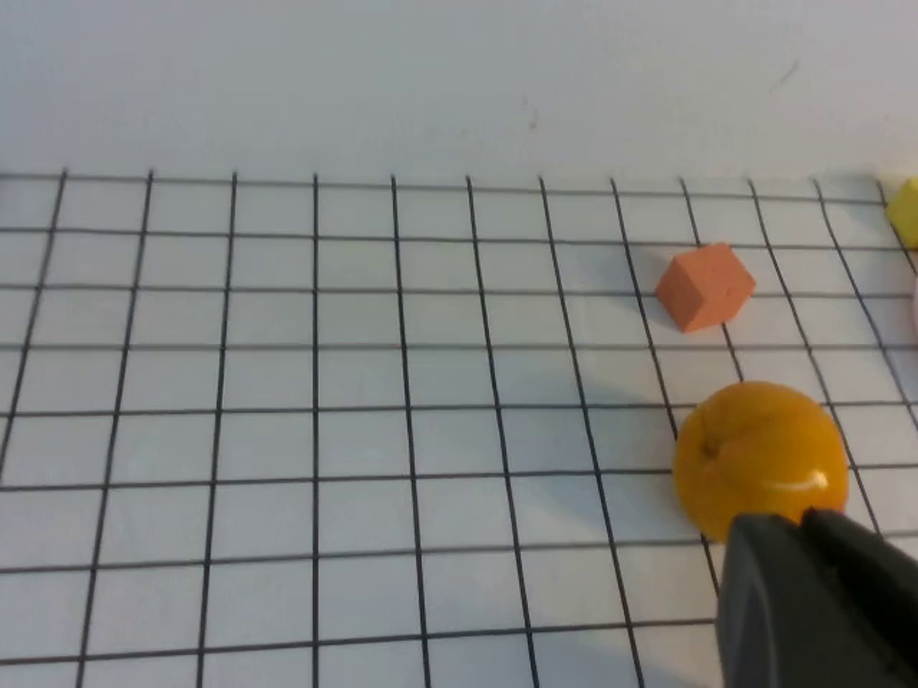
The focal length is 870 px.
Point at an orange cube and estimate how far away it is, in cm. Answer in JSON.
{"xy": [703, 284], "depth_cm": 52.6}
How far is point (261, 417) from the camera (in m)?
0.475
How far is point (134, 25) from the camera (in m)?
0.464
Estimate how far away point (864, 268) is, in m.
0.596
